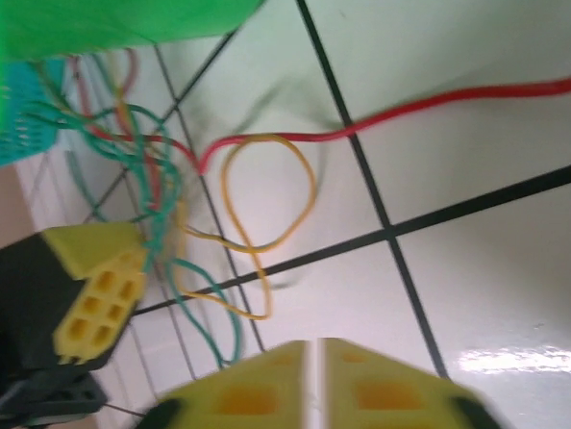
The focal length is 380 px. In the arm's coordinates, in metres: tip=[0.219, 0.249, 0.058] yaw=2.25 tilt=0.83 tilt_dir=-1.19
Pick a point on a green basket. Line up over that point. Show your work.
Green basket: at (52, 19)
Where the gripper would land: (416, 298)
Offset right in the image ≈ -0.051 m
Offset up in the image ≈ 0.081 m
Image right, in the arm's axes = (cos(yaw), sin(yaw)) = (cos(2.25), sin(2.25)) = (-0.628, 0.778)
Image up, in the arm's axes = (-sin(yaw), cos(yaw)) = (-0.778, -0.628)
Move = offset right × image right + offset up × image up = -0.051 × (-0.628, 0.778) + 0.081 × (-0.778, -0.628) = (-0.031, -0.091) m
Goal = tip + move = (0.219, 0.249) + (-0.031, -0.091) = (0.188, 0.158) m
Distance to move = √((-0.031)² + (-0.091)²) = 0.096 m
Lined up to begin with (within 0.02 m)? 0.096 ≥ 0.02, so no
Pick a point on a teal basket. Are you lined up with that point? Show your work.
Teal basket: at (26, 137)
Where the gripper would land: (416, 298)
Offset right in the image ≈ -0.372 m
Offset up in the image ≈ 0.051 m
Image right, in the arm's axes = (cos(yaw), sin(yaw)) = (cos(2.25), sin(2.25)) = (-0.628, 0.778)
Image up, in the arm's axes = (-sin(yaw), cos(yaw)) = (-0.778, -0.628)
Move = offset right × image right + offset up × image up = -0.372 × (-0.628, 0.778) + 0.051 × (-0.778, -0.628) = (0.194, -0.321) m
Goal = tip + move = (0.219, 0.249) + (0.194, -0.321) = (0.413, -0.072) m
Distance to move = √(0.194² + (-0.321)²) = 0.375 m
Lined up (within 0.02 m)? 0.375 ≥ 0.02, so no
